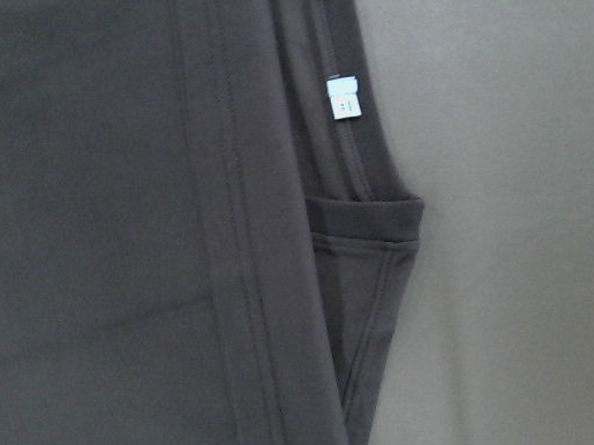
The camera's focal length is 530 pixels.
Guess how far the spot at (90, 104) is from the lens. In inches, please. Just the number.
9.8
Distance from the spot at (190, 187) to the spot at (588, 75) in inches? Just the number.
7.4
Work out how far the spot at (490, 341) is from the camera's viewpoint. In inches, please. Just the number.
9.3
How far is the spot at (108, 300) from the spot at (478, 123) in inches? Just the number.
7.3
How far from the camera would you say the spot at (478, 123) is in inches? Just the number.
9.6
